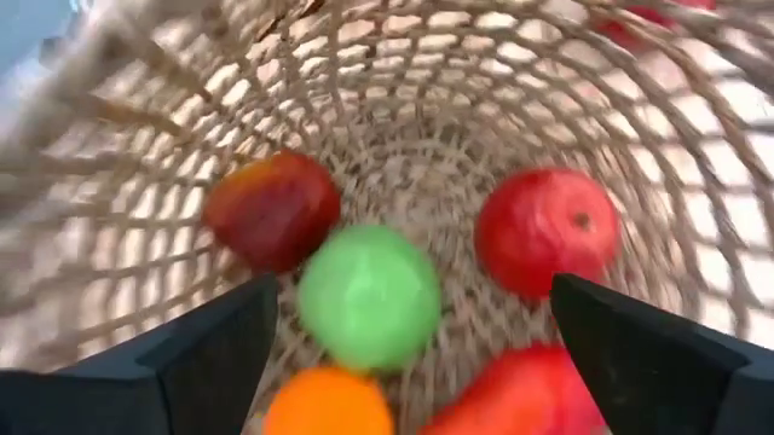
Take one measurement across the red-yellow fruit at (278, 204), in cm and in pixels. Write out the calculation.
Actual size ≈ 7.9 cm
Edges: (232, 251), (320, 163)
Size in pixels = √((320 - 232)² + (251 - 163)²) = 124 px
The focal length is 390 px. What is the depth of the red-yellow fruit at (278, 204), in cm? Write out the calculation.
Distance from the camera = focal length · actual size / size in pixels = 390 · 7.9 / 124 = 24.8 cm
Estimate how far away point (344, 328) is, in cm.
20.0
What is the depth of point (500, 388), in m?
0.21
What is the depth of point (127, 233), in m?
0.19
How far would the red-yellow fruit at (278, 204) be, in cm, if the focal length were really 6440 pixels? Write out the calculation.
Distance from the camera = focal length · actual size / size in pixels = 6440 · 7.9 / 124 = 410.3 cm
